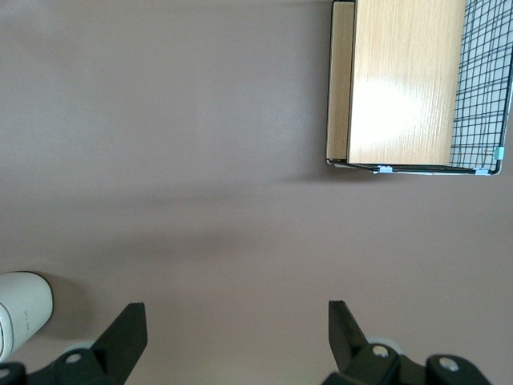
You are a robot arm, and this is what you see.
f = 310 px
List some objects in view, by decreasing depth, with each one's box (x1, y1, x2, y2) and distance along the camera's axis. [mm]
white cylindrical bottle: [0, 272, 53, 363], 574 mm
light wooden board: [326, 2, 354, 159], 550 mm
light wooden board: [348, 0, 466, 164], 446 mm
black wire basket: [333, 0, 513, 175], 401 mm

